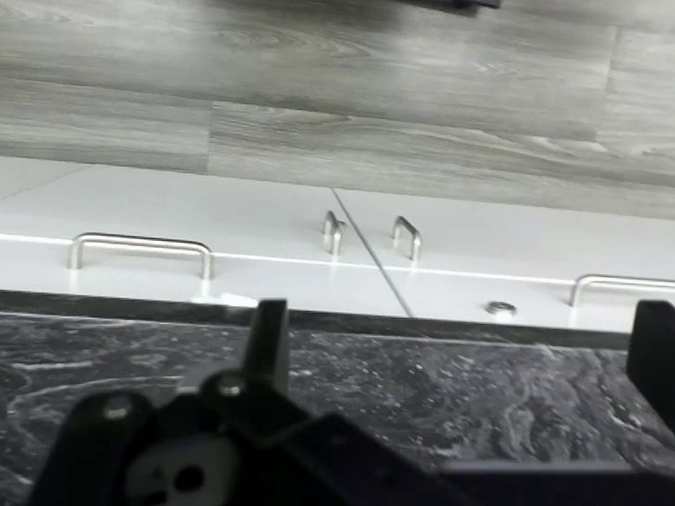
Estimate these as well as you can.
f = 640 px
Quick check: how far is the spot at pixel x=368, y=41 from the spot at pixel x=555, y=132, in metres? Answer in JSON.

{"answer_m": 0.461}

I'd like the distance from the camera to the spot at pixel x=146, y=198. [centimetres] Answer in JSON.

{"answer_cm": 86.4}

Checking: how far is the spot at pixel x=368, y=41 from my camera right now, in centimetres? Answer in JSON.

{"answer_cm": 132.6}

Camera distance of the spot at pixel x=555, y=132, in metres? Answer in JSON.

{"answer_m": 1.409}

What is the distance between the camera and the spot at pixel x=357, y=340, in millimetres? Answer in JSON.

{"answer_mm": 394}

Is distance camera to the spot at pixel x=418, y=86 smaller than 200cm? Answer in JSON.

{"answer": true}

